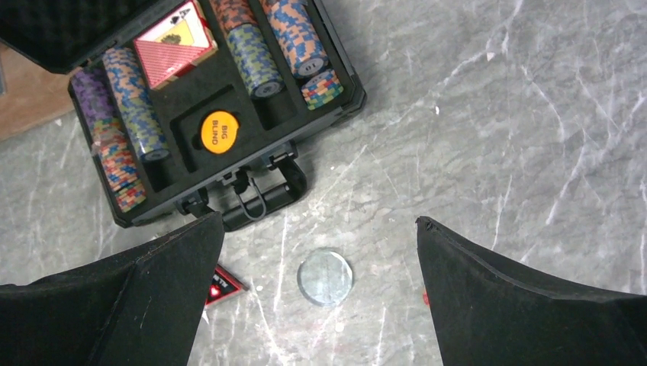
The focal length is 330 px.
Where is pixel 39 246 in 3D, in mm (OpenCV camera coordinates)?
(-445, 100, 502)

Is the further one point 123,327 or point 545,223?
point 545,223

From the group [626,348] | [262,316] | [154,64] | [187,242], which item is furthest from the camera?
[262,316]

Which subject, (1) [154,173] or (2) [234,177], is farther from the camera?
(1) [154,173]

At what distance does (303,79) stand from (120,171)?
0.236 meters

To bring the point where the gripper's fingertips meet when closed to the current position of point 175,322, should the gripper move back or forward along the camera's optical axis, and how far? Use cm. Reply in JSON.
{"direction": "back", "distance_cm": 4.3}

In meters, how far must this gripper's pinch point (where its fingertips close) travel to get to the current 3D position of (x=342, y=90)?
0.196

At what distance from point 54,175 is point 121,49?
9.89 inches

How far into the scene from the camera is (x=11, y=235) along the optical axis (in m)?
0.518

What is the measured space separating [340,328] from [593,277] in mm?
259

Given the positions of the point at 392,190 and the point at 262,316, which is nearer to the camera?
the point at 392,190

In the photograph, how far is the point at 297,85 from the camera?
33.5 centimetres

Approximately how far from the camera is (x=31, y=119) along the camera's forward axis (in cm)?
49.1

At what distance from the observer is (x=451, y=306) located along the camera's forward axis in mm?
106

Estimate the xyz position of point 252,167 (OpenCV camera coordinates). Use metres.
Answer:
(-0.086, -0.016, 0.371)

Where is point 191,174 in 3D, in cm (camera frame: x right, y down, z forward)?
(-15.4, -0.8, 36.7)

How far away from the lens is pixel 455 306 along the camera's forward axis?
102 mm

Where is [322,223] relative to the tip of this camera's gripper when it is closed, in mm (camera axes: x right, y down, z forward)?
(-2, 29, 234)

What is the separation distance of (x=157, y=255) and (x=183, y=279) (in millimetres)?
20

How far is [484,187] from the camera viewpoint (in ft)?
1.109

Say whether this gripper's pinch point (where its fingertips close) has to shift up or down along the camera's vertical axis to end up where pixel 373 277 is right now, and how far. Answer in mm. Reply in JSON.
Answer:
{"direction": "down", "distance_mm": 88}

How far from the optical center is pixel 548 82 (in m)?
0.323

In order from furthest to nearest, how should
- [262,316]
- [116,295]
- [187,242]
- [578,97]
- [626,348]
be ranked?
1. [262,316]
2. [578,97]
3. [187,242]
4. [116,295]
5. [626,348]

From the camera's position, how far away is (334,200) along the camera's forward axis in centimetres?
37.9

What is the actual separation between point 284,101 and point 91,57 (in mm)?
258

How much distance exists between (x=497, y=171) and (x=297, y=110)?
0.216m

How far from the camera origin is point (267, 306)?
401 millimetres
